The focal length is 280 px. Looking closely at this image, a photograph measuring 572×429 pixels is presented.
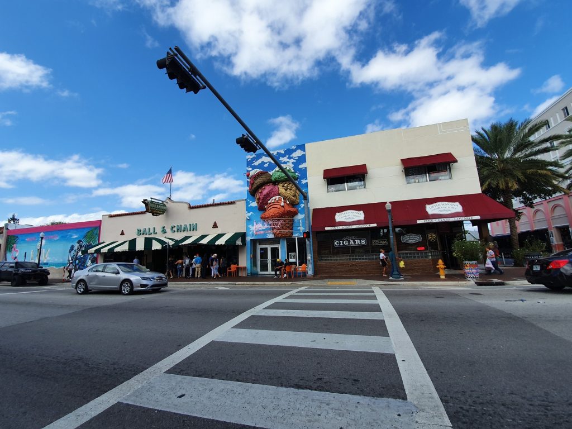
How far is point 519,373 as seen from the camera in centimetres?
347

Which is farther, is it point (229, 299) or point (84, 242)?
point (84, 242)

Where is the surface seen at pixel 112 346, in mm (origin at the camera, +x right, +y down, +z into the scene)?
(-3079, 2335, 5004)

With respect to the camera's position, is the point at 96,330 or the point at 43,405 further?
the point at 96,330

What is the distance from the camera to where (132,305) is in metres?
9.27

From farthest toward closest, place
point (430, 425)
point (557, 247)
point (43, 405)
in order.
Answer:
point (557, 247) > point (43, 405) > point (430, 425)

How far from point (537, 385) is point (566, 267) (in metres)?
8.01

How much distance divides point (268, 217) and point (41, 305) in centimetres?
1290

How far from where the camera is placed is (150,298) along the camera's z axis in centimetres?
1097

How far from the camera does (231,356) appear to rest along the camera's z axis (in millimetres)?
4309

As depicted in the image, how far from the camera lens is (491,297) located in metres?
8.70

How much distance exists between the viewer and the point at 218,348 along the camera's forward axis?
4672 mm

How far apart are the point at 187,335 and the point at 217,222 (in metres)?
17.3

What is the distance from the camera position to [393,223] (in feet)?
54.2

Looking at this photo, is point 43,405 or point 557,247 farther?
point 557,247

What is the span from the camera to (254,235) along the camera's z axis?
68.3 ft

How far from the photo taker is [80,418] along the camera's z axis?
2807 millimetres

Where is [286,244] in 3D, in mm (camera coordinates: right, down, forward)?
(60, 2191, 20281)

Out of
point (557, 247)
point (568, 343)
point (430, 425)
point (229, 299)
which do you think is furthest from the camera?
point (557, 247)

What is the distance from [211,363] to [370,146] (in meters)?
18.6

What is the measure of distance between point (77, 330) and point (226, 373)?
4.58 metres

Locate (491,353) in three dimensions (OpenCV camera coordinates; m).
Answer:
(3.01, 2.04, 4.12)

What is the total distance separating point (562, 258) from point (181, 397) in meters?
11.5
